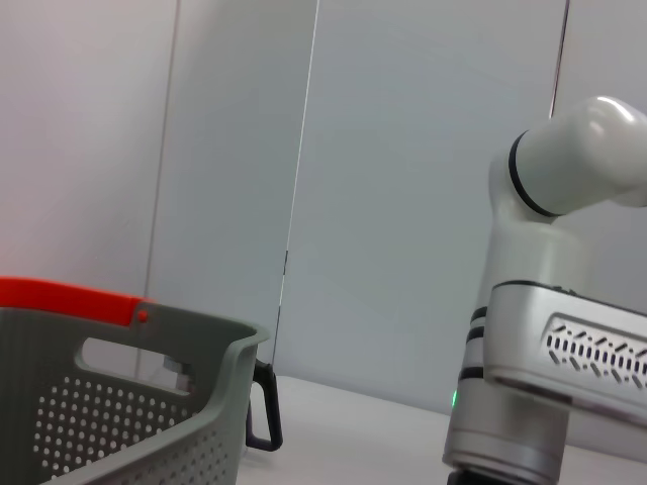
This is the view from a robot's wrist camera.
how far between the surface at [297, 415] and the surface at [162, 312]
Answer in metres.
0.427 metres.

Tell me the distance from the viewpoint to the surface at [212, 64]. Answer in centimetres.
76.4 centimetres.

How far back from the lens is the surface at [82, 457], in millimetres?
487 millimetres.

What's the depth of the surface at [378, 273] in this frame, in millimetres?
1000 millimetres.

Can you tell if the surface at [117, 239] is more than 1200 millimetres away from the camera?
No.

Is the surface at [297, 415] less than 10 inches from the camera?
No.

